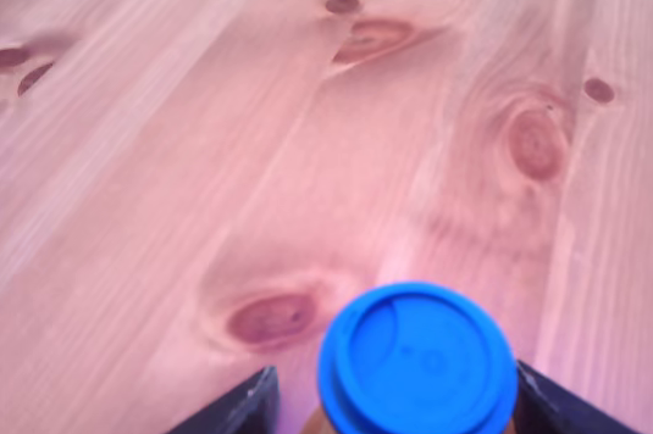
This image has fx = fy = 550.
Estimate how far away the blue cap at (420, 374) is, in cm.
10.2
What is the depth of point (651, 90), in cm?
21.0
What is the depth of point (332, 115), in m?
0.194
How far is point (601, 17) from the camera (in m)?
0.236
